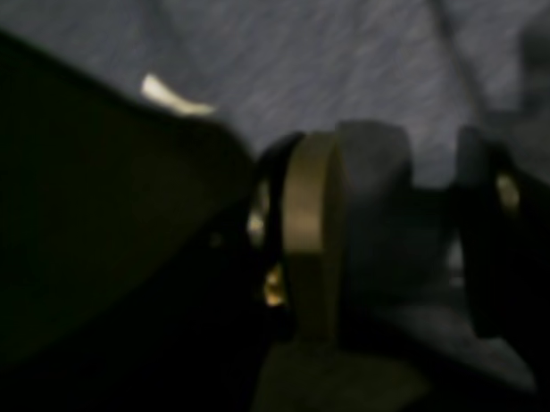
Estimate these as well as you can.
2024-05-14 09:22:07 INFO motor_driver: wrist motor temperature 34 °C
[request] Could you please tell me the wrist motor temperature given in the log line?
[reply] The wrist motor temperature is 34 °C.
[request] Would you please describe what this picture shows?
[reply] It is a dark, blurry close-up of a greyish-blue, fabric-like surface with a small pale strip on it, a large dark shape on the left, and dark parts with a tan upright piece near the middle.
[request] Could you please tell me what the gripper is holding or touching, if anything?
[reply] Too dark and blurry to tell
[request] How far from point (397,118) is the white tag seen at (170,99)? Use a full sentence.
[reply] Between the white tag seen at (170,99) and point (397,118), the distance is 78 millimeters.
